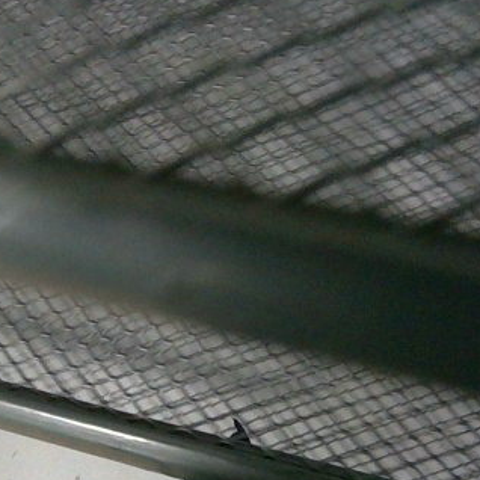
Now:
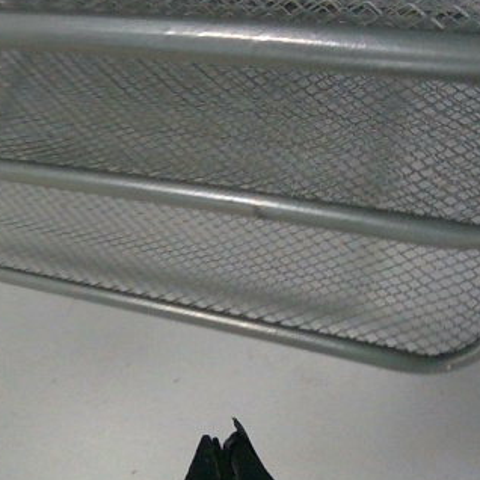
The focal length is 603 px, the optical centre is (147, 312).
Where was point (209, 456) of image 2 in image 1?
on the gripper
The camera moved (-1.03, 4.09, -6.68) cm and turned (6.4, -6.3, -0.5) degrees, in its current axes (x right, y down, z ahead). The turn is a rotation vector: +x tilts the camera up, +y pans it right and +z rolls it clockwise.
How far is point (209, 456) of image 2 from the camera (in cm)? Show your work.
Same point in image 1: it moves with the camera, so can't triangulate
Estimated depth ~ 9.2 cm
